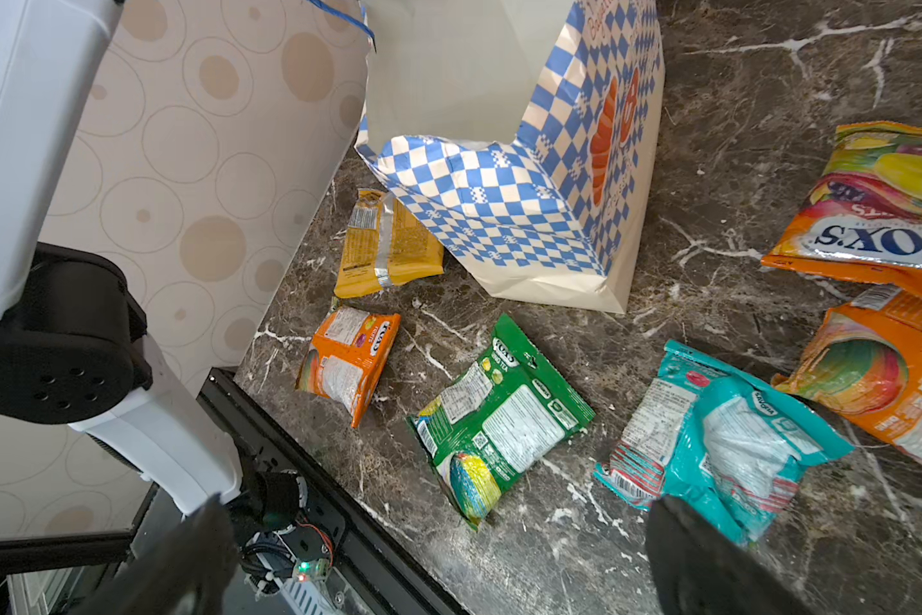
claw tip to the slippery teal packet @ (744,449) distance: 32.2 cm
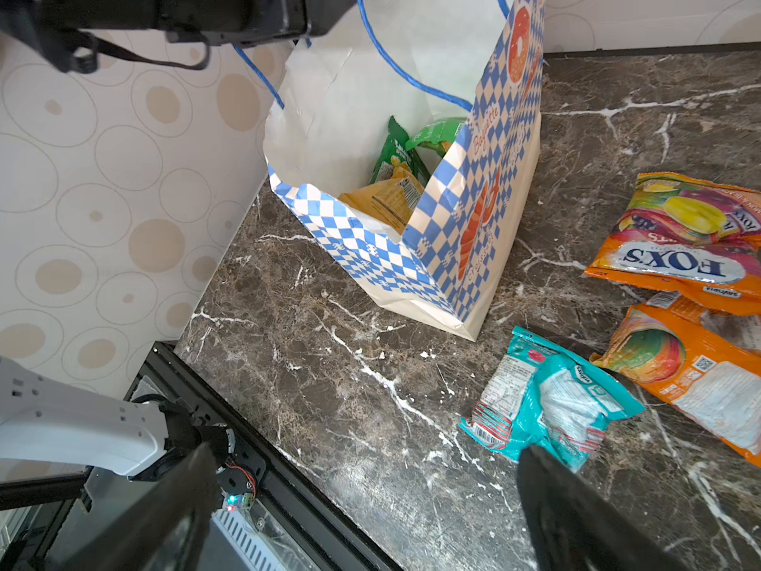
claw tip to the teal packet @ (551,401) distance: 30.9 cm
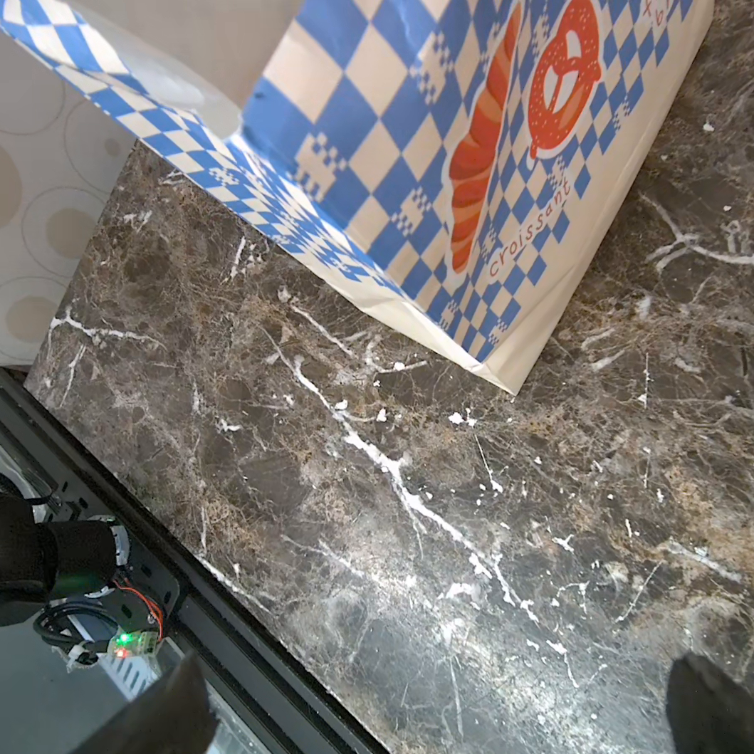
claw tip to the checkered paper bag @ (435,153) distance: 12.1 cm
